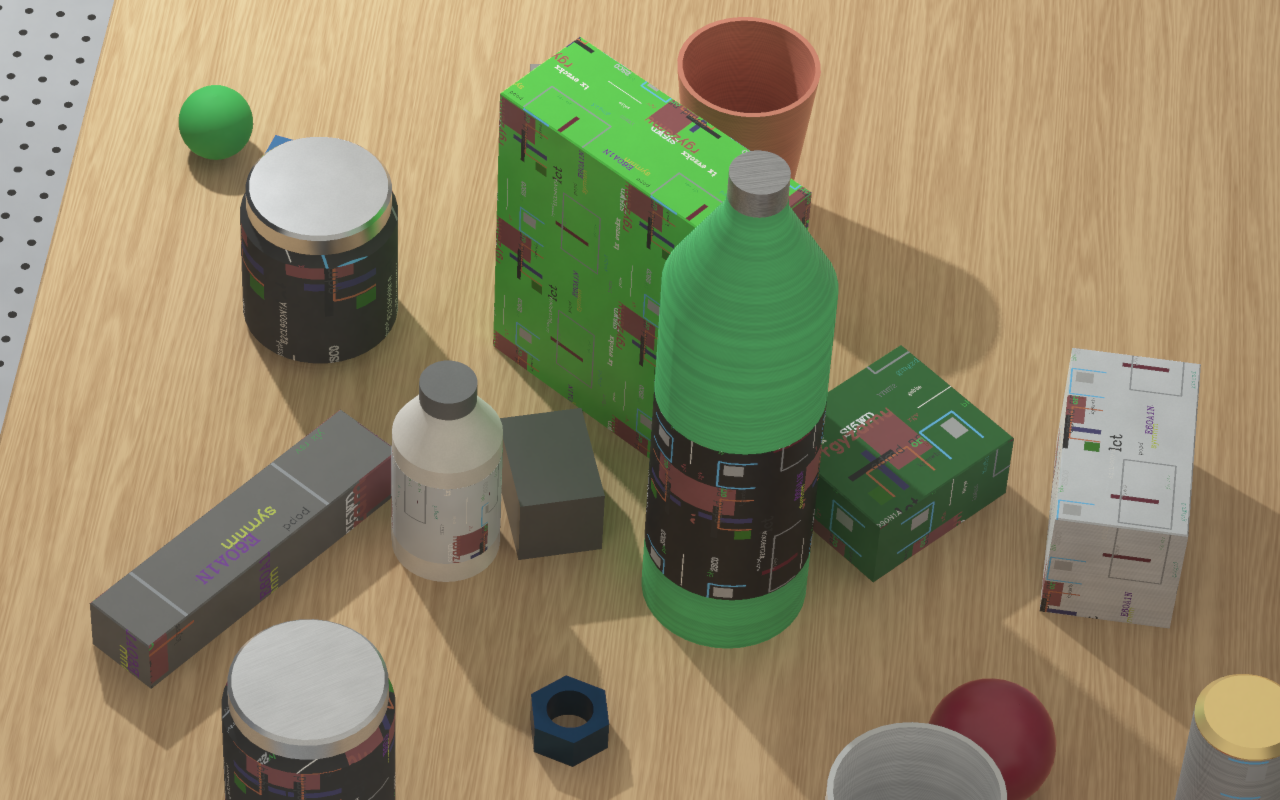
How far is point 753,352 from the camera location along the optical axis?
2.236 meters

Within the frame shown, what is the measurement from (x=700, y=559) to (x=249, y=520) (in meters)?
0.242

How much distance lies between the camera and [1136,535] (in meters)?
2.377

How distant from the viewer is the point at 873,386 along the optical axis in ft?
8.115

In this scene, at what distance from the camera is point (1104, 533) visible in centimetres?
237.9

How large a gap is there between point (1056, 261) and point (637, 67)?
0.924ft

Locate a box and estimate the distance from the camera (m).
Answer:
[1121,488], 2.391 m

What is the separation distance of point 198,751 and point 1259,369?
25.25 inches

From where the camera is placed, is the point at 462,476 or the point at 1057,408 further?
the point at 1057,408

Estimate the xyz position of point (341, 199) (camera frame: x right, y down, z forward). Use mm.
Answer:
(-161, -108, 2473)

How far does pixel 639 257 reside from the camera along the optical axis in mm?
2390

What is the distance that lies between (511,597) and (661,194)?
0.774 ft

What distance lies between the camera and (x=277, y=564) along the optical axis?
2.406 m

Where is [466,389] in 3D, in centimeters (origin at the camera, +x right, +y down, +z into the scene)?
(-8.9, -0.5, 235.2)

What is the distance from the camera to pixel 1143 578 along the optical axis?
2.401 metres

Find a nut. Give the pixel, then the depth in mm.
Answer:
(575, 703), 2365 mm

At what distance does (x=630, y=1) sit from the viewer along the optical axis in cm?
273.6

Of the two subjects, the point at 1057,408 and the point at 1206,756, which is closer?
the point at 1206,756
